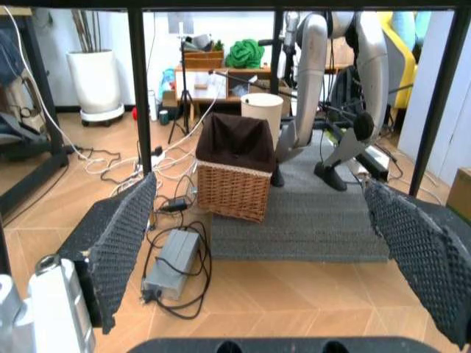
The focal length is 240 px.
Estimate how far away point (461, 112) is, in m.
1.428
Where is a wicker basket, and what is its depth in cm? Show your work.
Position in the image: (234, 191)
Opposite edges: (198, 185), (267, 197)
Size in the image = sqrt((267 - 198)**2 + (197 - 185)**2) = 70 px
Actual size ~ 28.7 cm
Distance from the camera = focal length * actual size / size in the image = 240 * 28.7 / 70 = 98.4 cm
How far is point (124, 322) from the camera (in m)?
0.818
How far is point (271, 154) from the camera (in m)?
1.010
